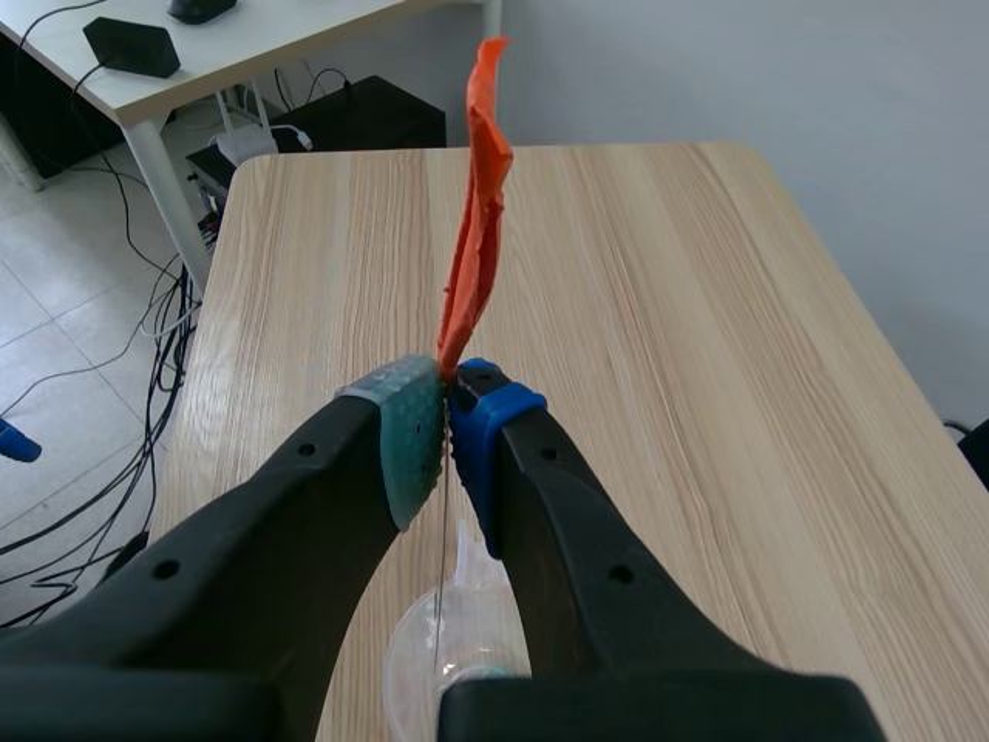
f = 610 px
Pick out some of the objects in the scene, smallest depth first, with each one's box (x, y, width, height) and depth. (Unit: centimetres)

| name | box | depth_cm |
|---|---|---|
| black box | [83, 17, 96, 62] | 74.1 |
| white desk | [0, 0, 444, 291] | 84.1 |
| white power adapter | [216, 125, 62, 42] | 111.8 |

